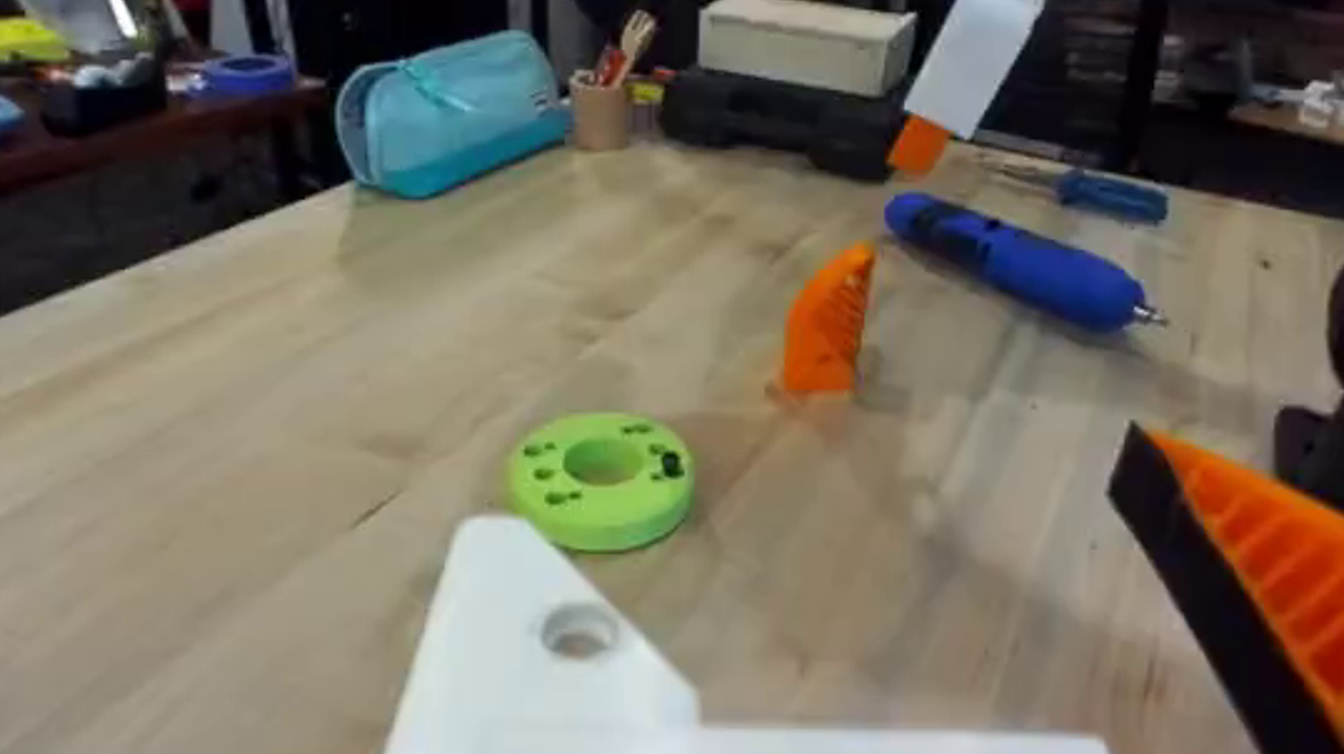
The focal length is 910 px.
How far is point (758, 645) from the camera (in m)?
0.372
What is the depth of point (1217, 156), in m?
1.758
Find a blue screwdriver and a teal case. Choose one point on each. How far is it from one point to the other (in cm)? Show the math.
Blue screwdriver: at (1040, 270), depth ≈ 60.6 cm
Teal case: at (450, 111), depth ≈ 74.0 cm
Gap in the image plane ≈ 45.4 cm
Depth gap = 74.0 - 60.6 = 13.4 cm
Straight-line distance = √(gap in the image plane² + depth gap²) = √(45.4² + 13.4²) = 47.3 cm
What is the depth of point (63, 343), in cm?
53.3
